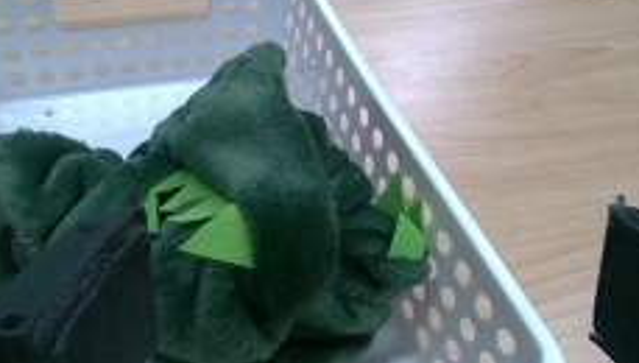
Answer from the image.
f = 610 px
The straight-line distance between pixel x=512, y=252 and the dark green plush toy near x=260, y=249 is one hundred seventy-nine millimetres.
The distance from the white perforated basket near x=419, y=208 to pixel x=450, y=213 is thirteen millimetres.
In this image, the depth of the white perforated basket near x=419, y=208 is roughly two hundred twenty-three millimetres.
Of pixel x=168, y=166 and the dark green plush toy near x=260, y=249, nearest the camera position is the dark green plush toy near x=260, y=249.
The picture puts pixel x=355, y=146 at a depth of two hundred seventy-one millimetres.
